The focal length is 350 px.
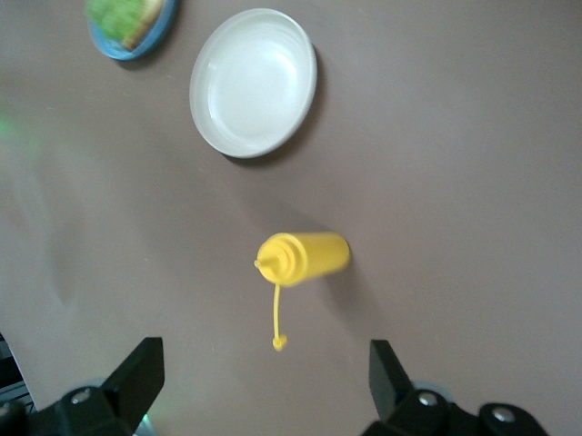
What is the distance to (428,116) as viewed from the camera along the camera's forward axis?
393 mm

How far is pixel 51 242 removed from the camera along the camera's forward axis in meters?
0.711

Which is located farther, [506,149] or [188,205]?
[188,205]

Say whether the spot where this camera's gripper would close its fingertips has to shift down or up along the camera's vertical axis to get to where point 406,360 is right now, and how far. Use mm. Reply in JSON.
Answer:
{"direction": "down", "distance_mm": 99}

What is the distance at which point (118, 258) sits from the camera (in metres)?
0.620

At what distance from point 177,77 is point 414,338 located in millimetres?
516

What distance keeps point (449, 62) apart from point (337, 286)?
0.941 ft

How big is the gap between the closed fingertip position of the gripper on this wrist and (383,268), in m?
0.273

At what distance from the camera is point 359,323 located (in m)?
0.423

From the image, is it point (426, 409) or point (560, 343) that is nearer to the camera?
point (426, 409)

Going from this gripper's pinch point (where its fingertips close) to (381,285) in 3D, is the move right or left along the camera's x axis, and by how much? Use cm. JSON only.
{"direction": "right", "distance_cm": 11.4}

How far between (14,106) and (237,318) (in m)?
0.730

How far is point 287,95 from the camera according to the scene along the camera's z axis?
46.7 cm

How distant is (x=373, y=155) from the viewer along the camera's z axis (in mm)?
421

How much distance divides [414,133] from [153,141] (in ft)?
1.373

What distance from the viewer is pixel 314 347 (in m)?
0.450

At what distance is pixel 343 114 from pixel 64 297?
0.639 metres

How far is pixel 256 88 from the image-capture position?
49.0 centimetres

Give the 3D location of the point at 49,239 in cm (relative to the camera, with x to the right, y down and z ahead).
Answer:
(-49.9, 4.0, 71.4)

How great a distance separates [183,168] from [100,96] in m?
0.257

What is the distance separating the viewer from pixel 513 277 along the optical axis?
1.158 feet

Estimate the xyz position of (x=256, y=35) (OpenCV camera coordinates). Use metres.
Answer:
(-0.050, -0.255, 0.484)

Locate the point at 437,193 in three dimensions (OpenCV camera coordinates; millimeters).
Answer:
(159, -29, 387)

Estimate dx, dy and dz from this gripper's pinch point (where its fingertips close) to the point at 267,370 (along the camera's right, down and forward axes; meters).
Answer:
(-0.024, 0.147, 0.317)

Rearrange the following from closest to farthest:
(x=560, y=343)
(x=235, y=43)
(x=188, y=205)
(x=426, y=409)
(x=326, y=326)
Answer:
(x=426, y=409)
(x=560, y=343)
(x=326, y=326)
(x=235, y=43)
(x=188, y=205)

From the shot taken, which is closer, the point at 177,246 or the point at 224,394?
the point at 224,394

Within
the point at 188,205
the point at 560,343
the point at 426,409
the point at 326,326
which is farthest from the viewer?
the point at 188,205
